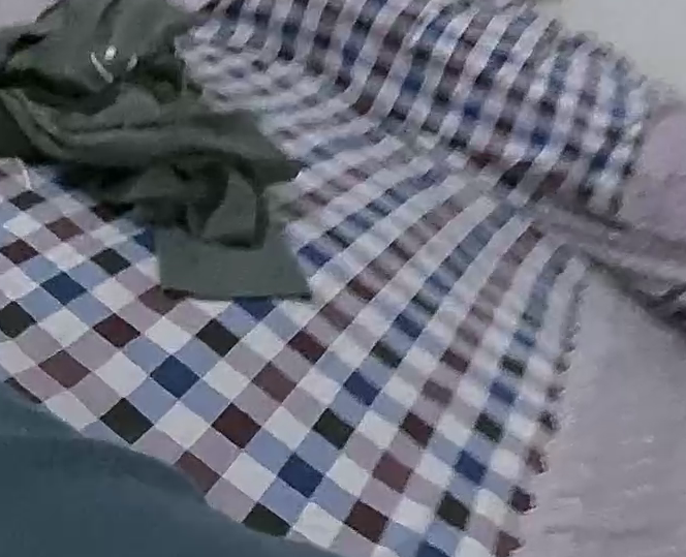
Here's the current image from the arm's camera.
Which has the lower depth value, the spot at <621, 422> or the spot at <603, 289>? Answer: spot at <621, 422>
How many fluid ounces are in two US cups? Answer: Two US cups hold 16 US fluid ounces.
Does the spot at <217, 79> or the spot at <493, 376> sit farther from the camera? Answer: spot at <217, 79>
I need to know which of the checked bedspread @ <256, 406> and the crumpled grey garment @ <112, 127> is farther from the camera. Answer: crumpled grey garment
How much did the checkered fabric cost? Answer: I can't tell its price from the photo.
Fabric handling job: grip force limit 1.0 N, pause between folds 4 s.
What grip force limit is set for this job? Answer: 1.0 N
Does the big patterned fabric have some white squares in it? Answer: Yes, there are white squares in its pattern.
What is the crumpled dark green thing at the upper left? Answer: A piece of clothing
